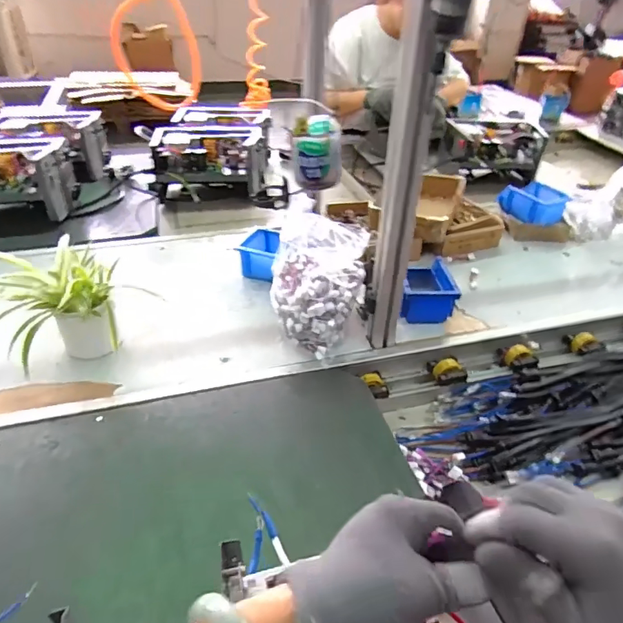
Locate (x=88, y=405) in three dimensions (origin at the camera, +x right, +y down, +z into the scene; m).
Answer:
(-0.340, 0.144, 0.731)

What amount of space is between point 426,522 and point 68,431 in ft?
1.876

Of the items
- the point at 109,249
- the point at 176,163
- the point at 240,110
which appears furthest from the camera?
the point at 240,110

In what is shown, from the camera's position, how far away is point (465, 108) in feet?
6.783

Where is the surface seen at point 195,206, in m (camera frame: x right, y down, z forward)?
(-0.318, -0.289, 1.317)

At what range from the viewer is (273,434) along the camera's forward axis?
0.661 metres

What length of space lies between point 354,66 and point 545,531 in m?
1.619

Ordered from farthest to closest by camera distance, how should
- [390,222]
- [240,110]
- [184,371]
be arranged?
[240,110] → [184,371] → [390,222]

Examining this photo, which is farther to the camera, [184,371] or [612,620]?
[184,371]

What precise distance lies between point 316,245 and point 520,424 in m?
0.444

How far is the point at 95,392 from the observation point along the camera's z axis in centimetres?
75.5

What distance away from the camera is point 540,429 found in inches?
30.23

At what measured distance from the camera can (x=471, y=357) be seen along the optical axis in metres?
0.889

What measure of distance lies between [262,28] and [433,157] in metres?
0.673

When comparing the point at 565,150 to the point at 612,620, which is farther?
the point at 565,150

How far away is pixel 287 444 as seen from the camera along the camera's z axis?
25.48 inches

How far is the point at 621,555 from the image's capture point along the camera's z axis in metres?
0.259

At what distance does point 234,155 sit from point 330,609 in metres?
1.245

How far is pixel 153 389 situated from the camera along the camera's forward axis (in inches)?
29.72

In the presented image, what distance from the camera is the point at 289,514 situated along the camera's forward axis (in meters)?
0.578

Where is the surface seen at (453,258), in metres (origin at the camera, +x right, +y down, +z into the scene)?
(0.325, -0.122, 1.102)

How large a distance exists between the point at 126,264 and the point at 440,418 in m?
0.693

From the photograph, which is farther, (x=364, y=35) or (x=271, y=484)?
(x=364, y=35)
